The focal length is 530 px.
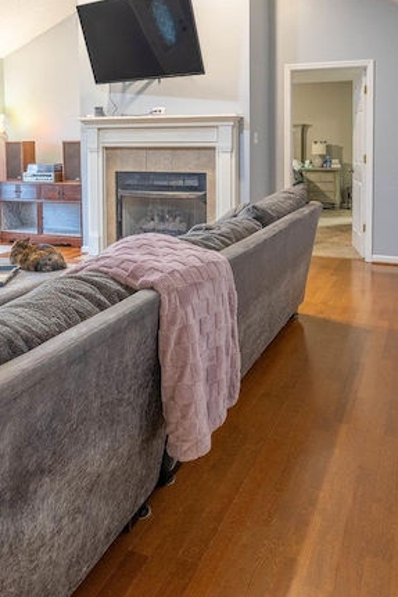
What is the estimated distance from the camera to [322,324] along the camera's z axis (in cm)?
357

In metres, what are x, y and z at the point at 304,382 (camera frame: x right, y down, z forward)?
(0.52, 0.37, 2.79)

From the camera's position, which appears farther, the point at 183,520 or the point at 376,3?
the point at 376,3

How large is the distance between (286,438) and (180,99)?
374 cm

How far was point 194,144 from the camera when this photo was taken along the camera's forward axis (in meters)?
4.96

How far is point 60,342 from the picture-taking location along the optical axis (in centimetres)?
124

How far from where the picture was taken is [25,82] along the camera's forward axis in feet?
21.0

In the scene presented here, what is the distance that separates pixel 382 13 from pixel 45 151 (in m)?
4.36

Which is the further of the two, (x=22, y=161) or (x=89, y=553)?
(x=22, y=161)

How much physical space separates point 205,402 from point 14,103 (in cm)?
603

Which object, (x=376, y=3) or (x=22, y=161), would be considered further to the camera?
(x=22, y=161)

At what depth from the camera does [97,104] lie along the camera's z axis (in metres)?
5.40

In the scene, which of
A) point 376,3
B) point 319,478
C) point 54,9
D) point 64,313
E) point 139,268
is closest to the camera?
point 64,313

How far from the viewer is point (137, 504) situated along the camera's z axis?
182 cm

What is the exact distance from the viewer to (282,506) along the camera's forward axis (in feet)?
6.50

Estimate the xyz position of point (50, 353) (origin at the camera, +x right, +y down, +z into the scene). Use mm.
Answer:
(-311, 98, 1191)

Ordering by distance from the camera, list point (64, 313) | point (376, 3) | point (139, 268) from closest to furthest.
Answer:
point (64, 313) → point (139, 268) → point (376, 3)

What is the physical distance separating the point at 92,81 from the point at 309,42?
7.65 ft

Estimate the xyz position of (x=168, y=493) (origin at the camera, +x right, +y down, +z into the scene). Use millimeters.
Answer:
(-102, 634, 2077)

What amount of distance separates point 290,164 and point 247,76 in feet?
3.76

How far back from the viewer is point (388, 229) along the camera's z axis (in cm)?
492

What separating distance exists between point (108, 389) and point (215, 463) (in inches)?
35.7

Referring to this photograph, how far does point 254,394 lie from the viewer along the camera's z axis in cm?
271
